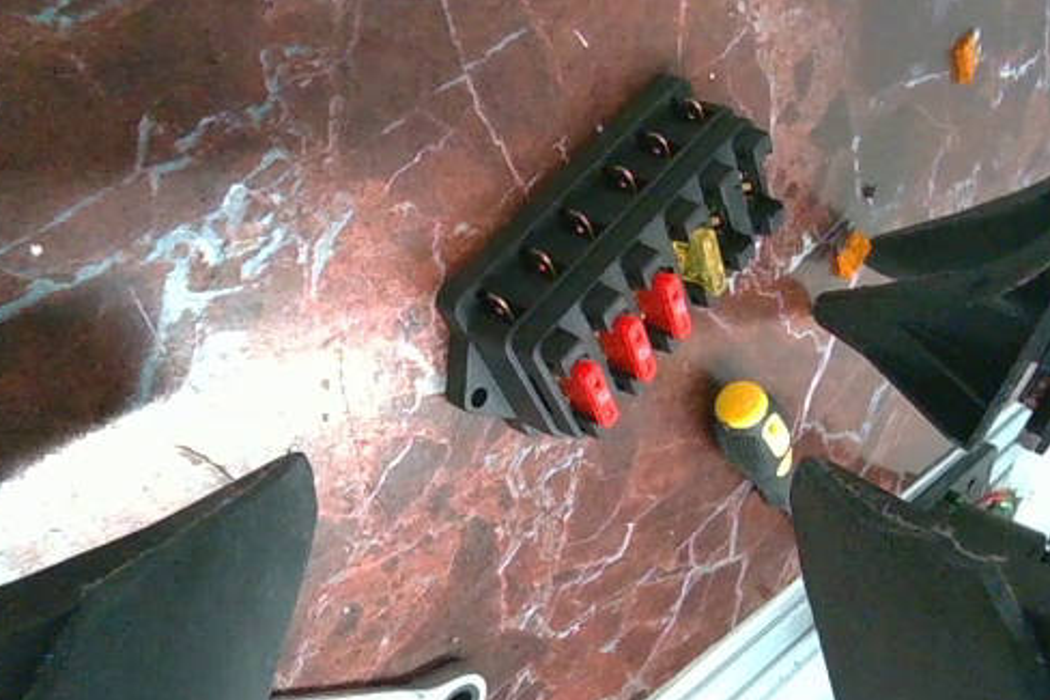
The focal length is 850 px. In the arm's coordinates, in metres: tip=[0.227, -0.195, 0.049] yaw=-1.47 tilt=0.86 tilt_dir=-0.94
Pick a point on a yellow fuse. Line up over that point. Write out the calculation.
Yellow fuse: at (698, 253)
Spot straight below the gripper: (348, 362)
Error right in the image ~ 0.080 m
Error up in the image ~ 0.013 m
Image right, in the arm's axes = (cos(yaw), sin(yaw)) = (cos(-1.47), sin(-1.47)) = (0.101, -0.995)
Image up, in the arm's axes = (-sin(yaw), cos(yaw)) = (0.995, 0.101)
Move = error right * image right + error up * image up = 0.080 * (0.101, -0.995) + 0.013 * (0.995, 0.101) = (0.021, -0.078) m
Goal = tip + move = (0.227, -0.195) + (0.021, -0.078) = (0.248, -0.273) m
Length of the move = sqrt(0.021**2 + (-0.078)**2) = 0.081 m
Lined up to begin with (within 0.02 m)? 0.081 >= 0.02, so no
